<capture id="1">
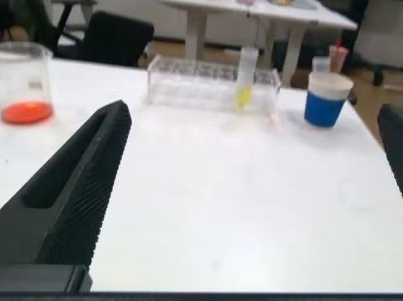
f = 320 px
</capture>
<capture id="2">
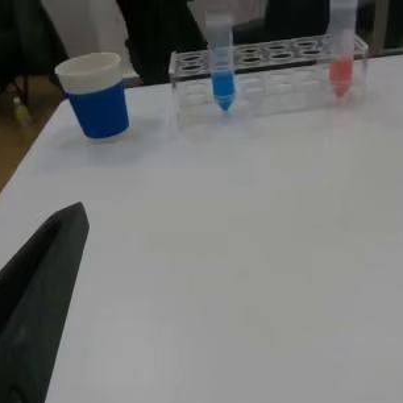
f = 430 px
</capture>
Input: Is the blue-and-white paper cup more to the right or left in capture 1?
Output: Right.
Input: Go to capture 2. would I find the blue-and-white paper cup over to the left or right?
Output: Left.
